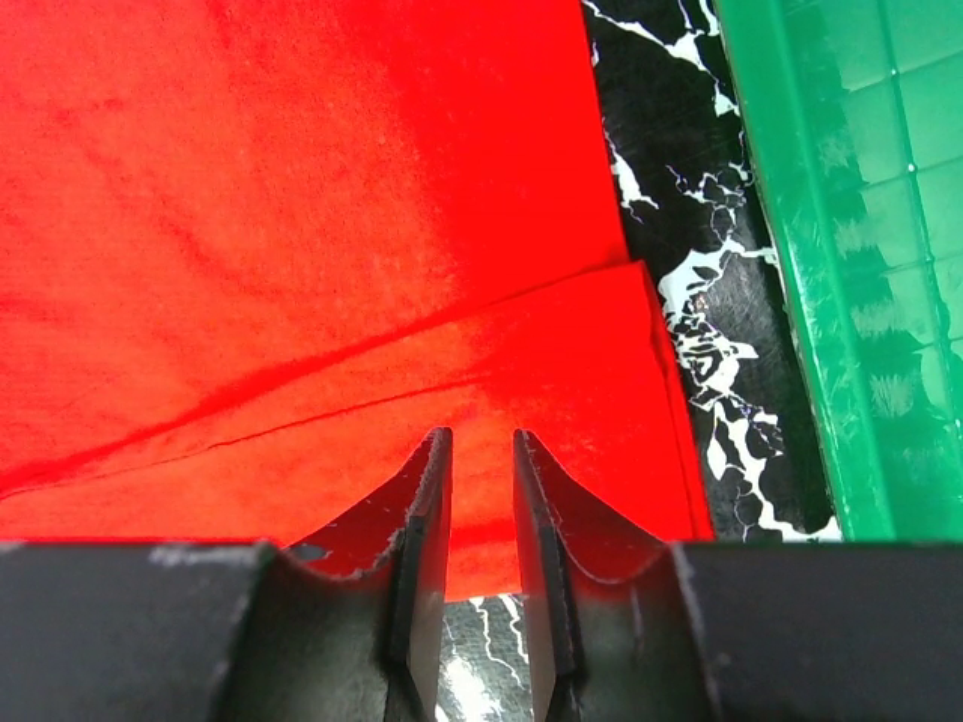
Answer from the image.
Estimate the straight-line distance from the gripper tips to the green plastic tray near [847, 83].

15.0 centimeters

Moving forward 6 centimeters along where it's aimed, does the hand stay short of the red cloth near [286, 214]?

yes

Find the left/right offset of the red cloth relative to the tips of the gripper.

left 7.8 centimeters

